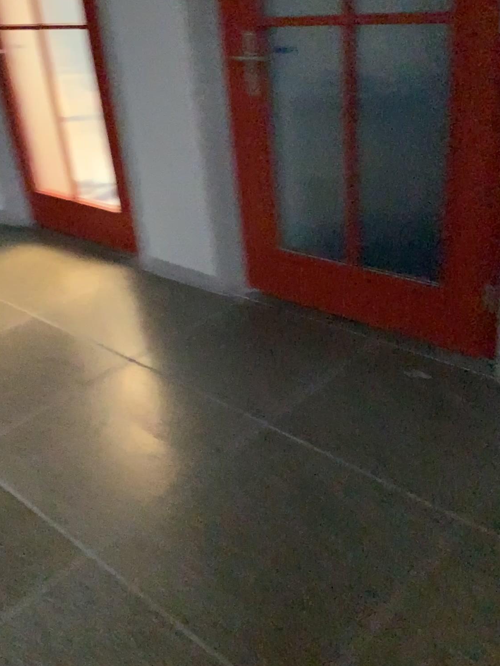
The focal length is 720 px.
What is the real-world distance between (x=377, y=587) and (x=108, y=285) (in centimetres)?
209

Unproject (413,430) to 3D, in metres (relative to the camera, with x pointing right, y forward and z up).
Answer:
(0.50, 2.19, -0.29)

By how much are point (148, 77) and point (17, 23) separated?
1.14m

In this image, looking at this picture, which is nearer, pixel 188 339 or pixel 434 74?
pixel 434 74

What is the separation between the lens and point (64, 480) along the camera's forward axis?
2.14 metres

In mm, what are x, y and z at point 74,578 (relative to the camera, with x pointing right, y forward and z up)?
(-435, 1804, -606)

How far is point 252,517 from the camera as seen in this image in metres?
1.93

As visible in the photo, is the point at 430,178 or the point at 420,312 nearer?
the point at 430,178

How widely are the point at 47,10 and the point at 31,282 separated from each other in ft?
4.33

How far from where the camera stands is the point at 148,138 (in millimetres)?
3117

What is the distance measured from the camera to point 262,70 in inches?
103

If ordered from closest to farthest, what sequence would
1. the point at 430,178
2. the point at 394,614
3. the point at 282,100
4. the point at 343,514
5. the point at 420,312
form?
the point at 394,614 < the point at 343,514 < the point at 430,178 < the point at 420,312 < the point at 282,100

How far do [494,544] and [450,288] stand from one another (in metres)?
0.94

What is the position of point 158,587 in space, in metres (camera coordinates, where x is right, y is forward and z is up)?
(-0.22, 1.75, -0.61)

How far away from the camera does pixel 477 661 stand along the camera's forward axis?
1.51 m

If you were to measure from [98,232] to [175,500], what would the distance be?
6.86 feet

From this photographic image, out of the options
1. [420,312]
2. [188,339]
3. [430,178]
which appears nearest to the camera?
[430,178]

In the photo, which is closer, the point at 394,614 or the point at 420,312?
the point at 394,614

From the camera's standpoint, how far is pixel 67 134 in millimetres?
3744

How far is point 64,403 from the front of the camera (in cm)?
251

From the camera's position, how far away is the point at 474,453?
207 centimetres

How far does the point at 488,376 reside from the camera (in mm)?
2395

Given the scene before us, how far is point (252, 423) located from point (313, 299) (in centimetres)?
76
